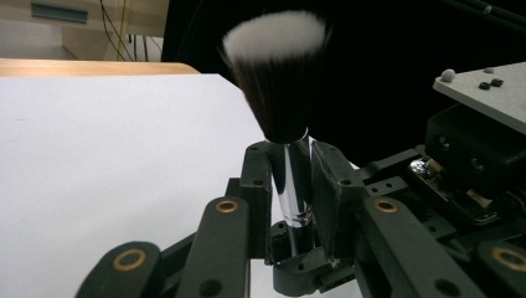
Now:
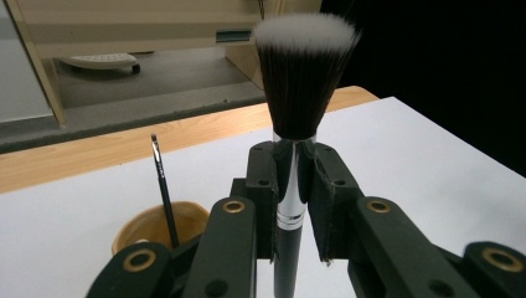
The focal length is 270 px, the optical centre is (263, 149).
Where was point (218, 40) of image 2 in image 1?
[37, 14]
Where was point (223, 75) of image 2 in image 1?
hidden
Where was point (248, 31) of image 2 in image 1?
[83, 12]
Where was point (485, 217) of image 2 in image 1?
hidden
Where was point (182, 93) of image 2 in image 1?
out of view
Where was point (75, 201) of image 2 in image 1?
out of view
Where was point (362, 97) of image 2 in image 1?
[185, 72]
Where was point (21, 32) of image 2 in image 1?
out of view
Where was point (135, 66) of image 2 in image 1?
out of view
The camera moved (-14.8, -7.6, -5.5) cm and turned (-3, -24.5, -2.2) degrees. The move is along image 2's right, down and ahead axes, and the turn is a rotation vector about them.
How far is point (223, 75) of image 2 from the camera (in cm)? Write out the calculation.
Match in image 1: hidden, so can't triangulate
Depth by eye ≈ 192.5 cm
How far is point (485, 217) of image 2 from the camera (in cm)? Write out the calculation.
Match in image 1: hidden, so can't triangulate
Depth by eye ≈ 38.3 cm
